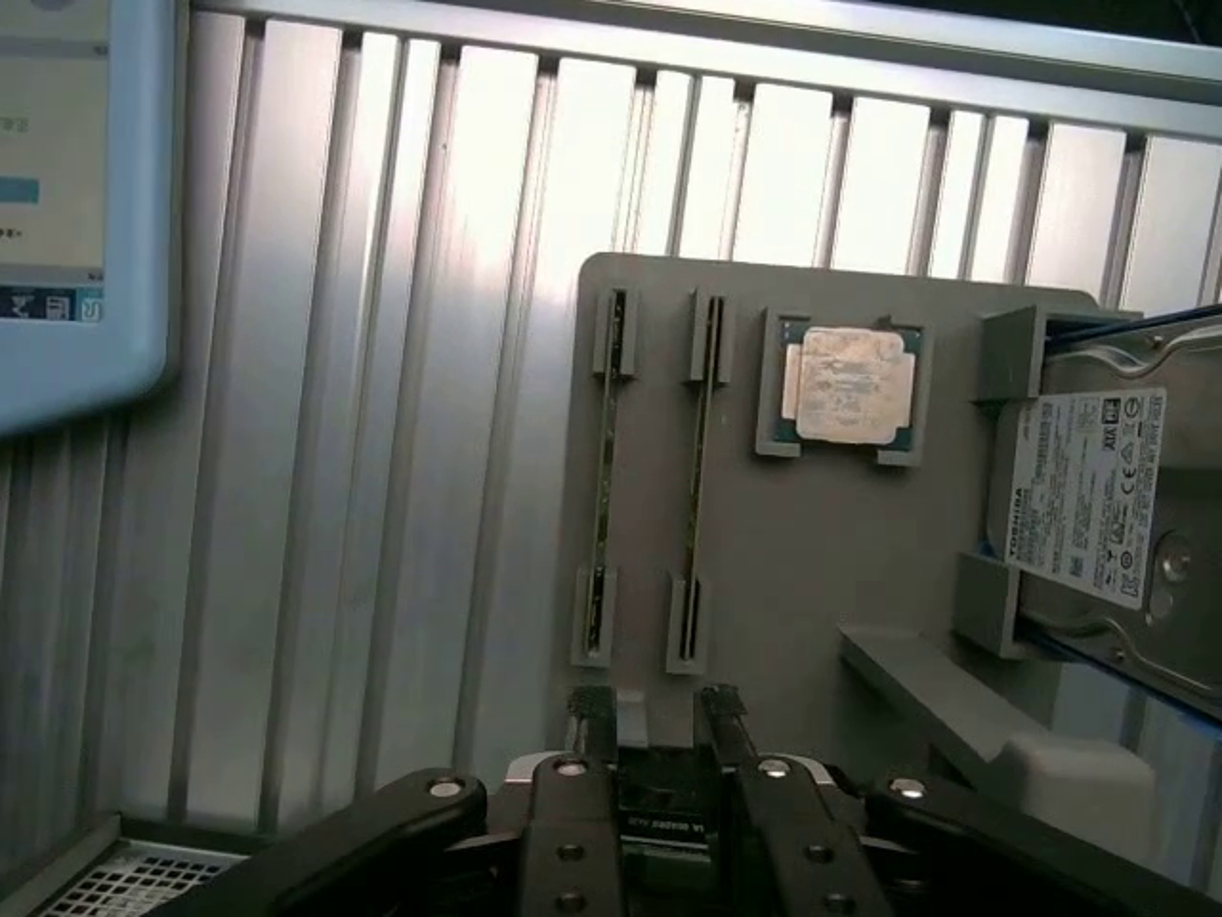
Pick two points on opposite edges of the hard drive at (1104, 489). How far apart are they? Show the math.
True size: about 10.5 cm
Edge pixels: (1104, 329), (1104, 665)
Size in pixels = 665 - 329 = 336 px
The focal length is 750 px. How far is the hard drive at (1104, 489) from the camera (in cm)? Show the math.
Depth = focal length * true size / size in pixels = 750 * 10.5 / 336 = 23.4 cm
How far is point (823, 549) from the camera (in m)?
0.300
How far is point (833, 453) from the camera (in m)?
0.297
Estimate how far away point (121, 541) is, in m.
0.308
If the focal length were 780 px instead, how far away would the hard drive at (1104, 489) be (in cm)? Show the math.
Depth = focal length * true size / size in pixels = 780 * 10.5 / 336 = 24.4 cm
